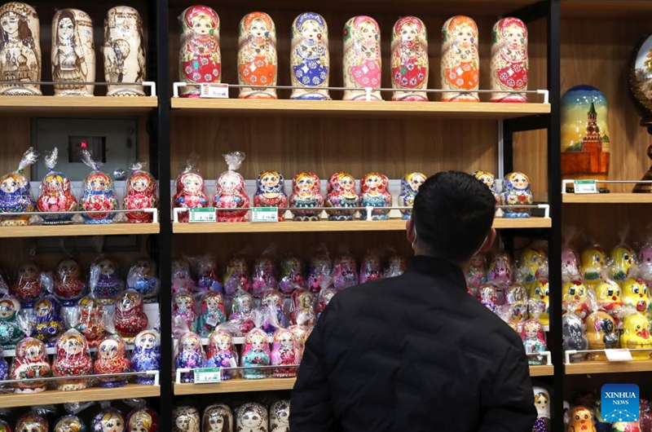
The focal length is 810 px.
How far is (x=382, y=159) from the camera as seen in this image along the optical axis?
288 cm

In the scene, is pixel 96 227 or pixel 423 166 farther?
pixel 423 166

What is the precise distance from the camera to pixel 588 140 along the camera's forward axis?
8.93ft

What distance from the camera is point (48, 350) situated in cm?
231

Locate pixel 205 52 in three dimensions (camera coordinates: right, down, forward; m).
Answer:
(-0.35, -0.48, 2.38)

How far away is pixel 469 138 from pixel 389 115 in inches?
17.0

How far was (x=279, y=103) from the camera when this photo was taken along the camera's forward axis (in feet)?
7.75

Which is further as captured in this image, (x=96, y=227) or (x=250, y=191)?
(x=250, y=191)

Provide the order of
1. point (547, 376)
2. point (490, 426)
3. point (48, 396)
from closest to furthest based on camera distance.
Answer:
point (490, 426) → point (48, 396) → point (547, 376)

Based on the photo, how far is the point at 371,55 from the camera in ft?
8.16

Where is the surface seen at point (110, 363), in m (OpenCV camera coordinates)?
(-0.61, 0.42, 2.27)

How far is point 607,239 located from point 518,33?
0.97 meters

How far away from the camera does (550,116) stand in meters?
2.56

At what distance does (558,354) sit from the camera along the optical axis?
2.55m

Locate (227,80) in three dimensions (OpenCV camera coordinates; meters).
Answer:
(-0.33, -0.46, 2.73)

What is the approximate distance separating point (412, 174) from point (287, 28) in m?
0.69

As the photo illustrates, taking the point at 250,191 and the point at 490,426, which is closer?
the point at 490,426

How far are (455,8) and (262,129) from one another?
79cm

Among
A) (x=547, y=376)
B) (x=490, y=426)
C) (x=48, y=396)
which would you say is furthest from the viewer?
(x=547, y=376)

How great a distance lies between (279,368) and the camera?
93.0 inches

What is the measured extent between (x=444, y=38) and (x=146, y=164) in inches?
40.8

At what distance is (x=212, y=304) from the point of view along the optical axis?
248cm

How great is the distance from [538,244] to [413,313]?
1.66m
